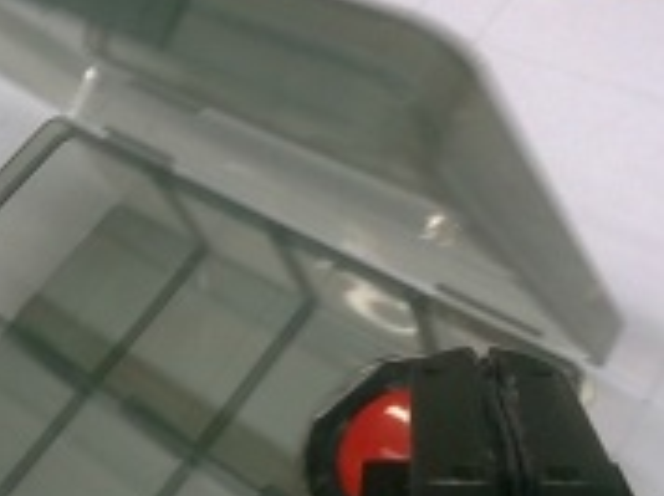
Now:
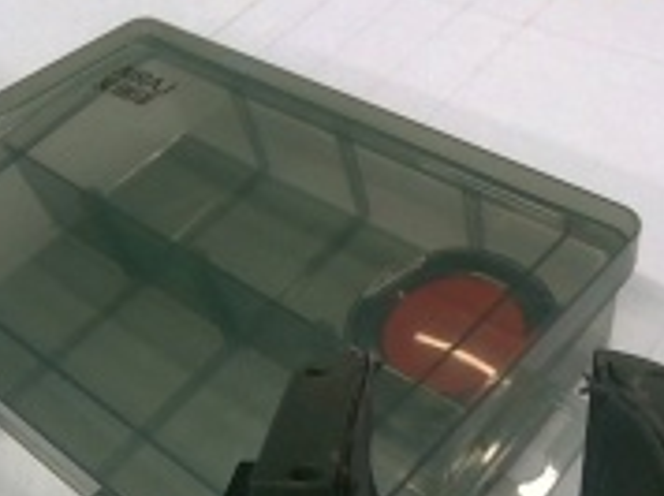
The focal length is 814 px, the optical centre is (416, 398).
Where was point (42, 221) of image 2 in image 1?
out of view
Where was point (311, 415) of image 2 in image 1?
on the gripper
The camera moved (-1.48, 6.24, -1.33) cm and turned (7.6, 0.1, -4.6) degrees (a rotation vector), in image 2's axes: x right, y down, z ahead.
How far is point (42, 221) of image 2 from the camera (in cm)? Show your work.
Same point in image 1: out of view, so can't triangulate
Depth: about 28.5 cm
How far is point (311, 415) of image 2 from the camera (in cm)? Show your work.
Same point in image 1: it moves with the camera, so can't triangulate
Depth: about 9.0 cm
